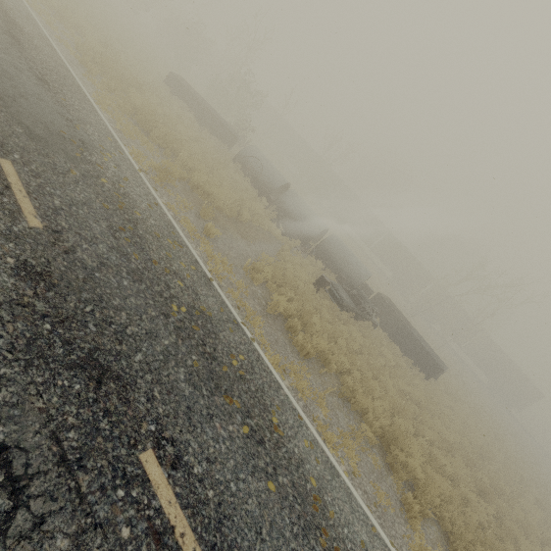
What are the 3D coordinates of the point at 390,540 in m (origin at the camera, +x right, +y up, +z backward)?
(2.15, -4.89, -6.01)

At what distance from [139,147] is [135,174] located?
2.67 m

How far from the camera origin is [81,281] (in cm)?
456

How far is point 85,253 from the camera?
4999 millimetres

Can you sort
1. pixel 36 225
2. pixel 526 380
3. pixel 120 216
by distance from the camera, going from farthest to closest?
pixel 526 380 > pixel 120 216 > pixel 36 225

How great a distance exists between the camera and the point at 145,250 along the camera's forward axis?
20.7 feet

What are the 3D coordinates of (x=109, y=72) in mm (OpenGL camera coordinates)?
(-7387, 9100, -13752)

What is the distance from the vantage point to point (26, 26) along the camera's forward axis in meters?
9.73

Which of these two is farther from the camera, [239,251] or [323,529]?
[239,251]

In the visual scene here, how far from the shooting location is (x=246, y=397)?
220 inches

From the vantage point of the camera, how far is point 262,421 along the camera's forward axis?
5.49 metres

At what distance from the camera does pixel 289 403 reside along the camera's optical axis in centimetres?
657

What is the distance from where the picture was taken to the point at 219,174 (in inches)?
603

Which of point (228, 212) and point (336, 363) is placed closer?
point (336, 363)

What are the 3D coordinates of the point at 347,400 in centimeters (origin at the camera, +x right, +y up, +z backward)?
(209, -356, -915)

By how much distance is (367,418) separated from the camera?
354 inches

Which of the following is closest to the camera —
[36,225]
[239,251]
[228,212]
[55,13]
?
[36,225]
